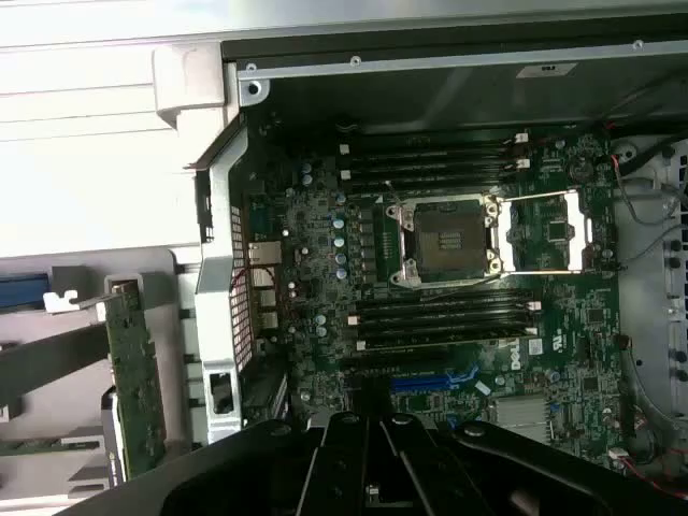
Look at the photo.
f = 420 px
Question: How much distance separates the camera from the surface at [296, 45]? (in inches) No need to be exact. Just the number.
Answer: 8

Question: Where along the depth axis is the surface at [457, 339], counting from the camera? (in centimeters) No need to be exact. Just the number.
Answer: 35

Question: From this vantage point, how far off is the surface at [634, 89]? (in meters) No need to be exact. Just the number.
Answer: 0.28

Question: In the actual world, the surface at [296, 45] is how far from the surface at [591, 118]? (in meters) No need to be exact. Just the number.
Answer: 0.27

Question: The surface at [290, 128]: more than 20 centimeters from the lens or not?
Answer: Yes

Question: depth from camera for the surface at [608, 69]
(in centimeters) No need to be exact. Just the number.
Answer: 25

